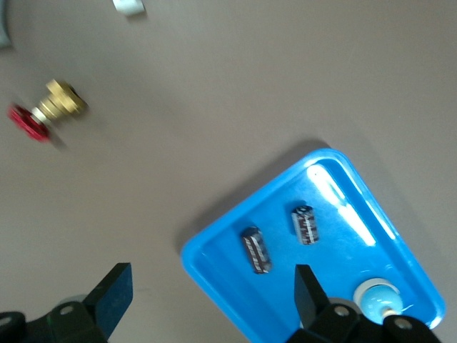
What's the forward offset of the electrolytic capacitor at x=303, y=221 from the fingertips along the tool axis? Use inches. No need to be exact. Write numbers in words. eight inches
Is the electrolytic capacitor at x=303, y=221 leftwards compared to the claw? no
